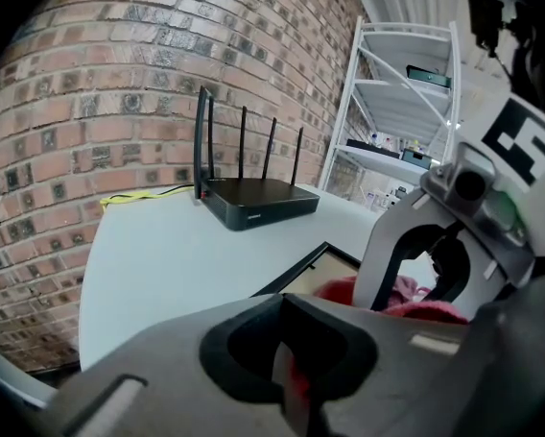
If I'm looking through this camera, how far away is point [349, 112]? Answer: About 82.6cm
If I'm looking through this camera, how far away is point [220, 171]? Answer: About 45.2cm
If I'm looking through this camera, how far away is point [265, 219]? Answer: About 24.9cm
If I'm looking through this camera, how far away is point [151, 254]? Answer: About 14.3cm
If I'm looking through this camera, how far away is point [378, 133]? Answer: About 125.2cm
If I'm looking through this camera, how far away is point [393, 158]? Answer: About 55.3cm
